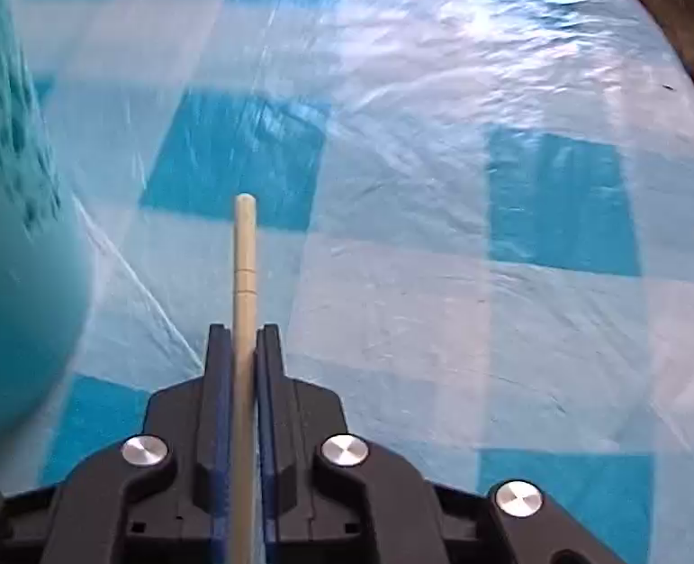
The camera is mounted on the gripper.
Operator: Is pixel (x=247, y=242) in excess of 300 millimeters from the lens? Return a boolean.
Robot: False
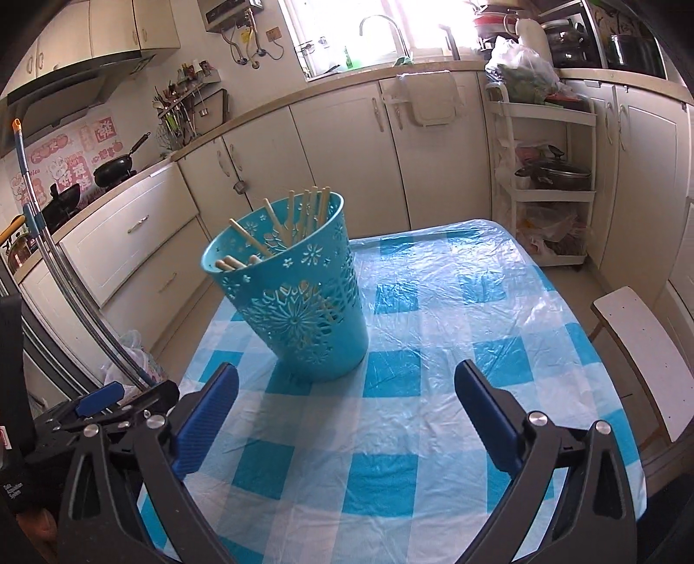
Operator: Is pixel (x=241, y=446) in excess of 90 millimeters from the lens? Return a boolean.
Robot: True
